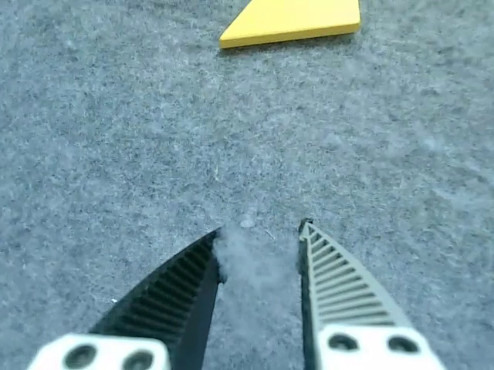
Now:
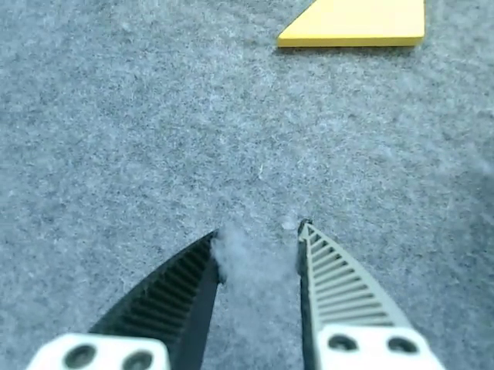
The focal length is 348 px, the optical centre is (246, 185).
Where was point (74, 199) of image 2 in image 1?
[38, 222]
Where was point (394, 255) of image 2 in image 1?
[353, 239]
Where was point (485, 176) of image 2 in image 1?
[433, 152]
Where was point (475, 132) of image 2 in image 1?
[420, 110]
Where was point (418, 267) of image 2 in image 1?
[378, 248]
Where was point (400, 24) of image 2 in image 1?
[335, 13]
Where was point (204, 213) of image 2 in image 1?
[166, 221]
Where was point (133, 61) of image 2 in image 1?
[81, 78]
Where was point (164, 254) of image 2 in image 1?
[131, 267]
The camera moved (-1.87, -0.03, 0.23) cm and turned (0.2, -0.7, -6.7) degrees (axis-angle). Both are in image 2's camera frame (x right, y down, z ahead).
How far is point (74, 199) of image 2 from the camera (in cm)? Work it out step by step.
Same point in image 1: (38, 222)
Lens distortion: small
Without the rotation = (38, 222) rotated by (-0.2, 0.7, 6.7) degrees = (41, 199)
Disparity in x = 41 - 74 = -33 px
Pixels from centre = 41 - 246 = -205 px
Depth = (focal length × move right - pixels from centre × move ahead) / disparity = (348 × (-1.87) - (-205) × 0.23) / (-33) = (-650.76 - (-47.15)) / (-33) = -603.61 / (-33) = 18.3 cm
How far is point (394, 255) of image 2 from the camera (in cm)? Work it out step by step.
Same point in image 1: (353, 239)
Lens distortion: small
Without the rotation = (353, 239) rotated by (-0.2, 0.7, 6.7) degrees = (351, 253)
Disparity in x = 351 - 394 = -43 px
Pixels from centre = 351 - 246 = 105 px
Depth = (focal length × move right - pixels from centre × move ahead) / disparity = (348 × (-1.87) - 105 × 0.23) / (-43) = (-650.76 - 24.15) / (-43) = -674.91 / (-43) = 15.7 cm
